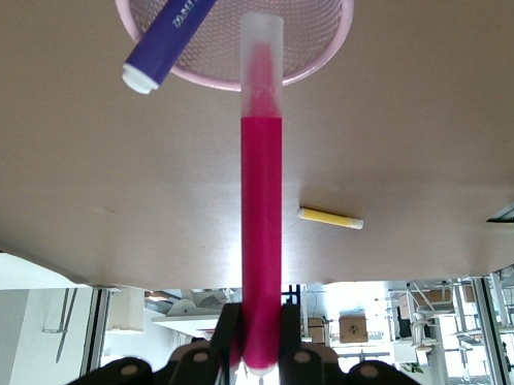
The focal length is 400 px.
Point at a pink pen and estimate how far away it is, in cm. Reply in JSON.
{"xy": [262, 193], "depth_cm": 13.8}
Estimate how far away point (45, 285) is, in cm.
115.4
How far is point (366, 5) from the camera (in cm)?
27.0
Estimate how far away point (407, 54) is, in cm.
31.4
